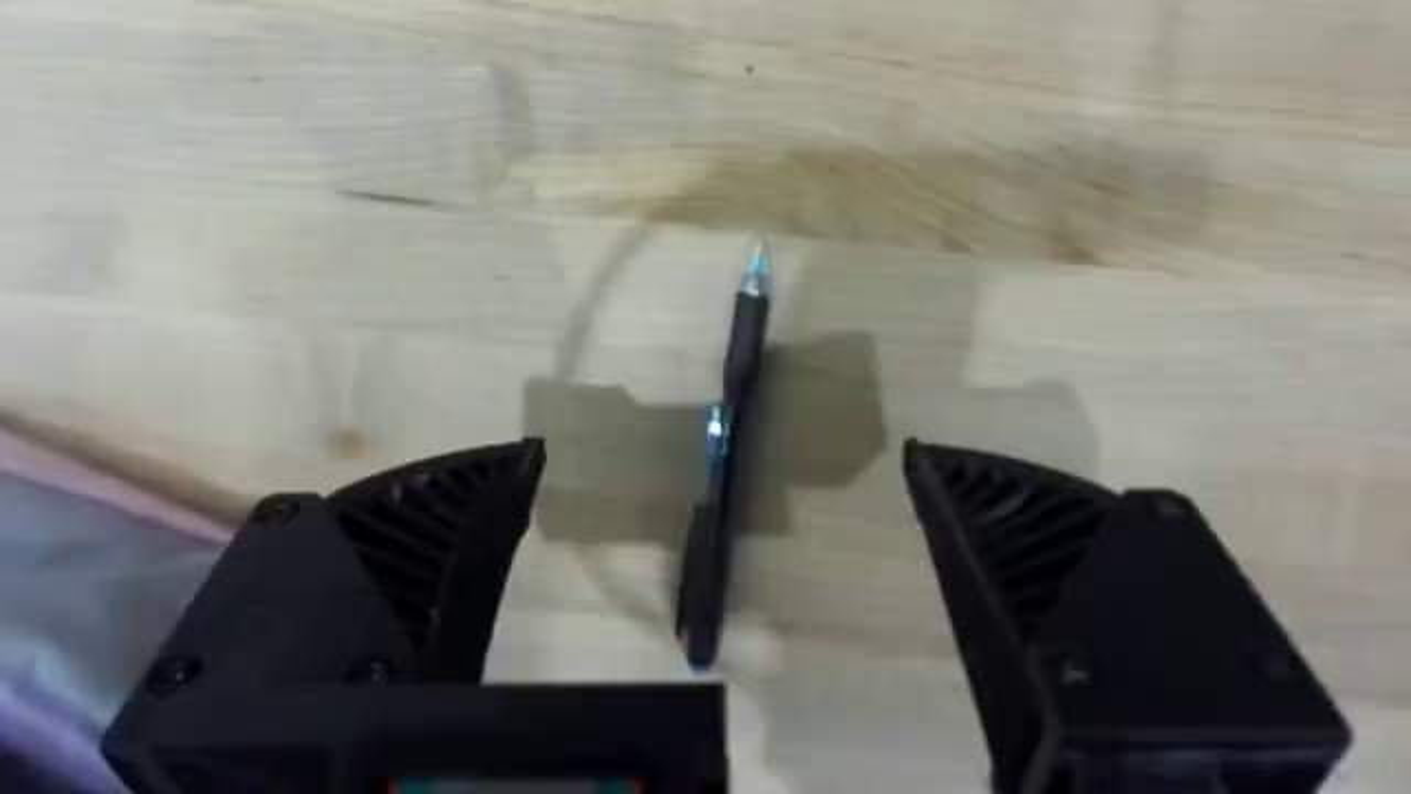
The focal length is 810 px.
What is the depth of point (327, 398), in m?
0.28
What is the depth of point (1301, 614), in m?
0.27
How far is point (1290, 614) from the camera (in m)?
0.27
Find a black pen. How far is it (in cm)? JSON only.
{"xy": [728, 415], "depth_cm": 26.6}
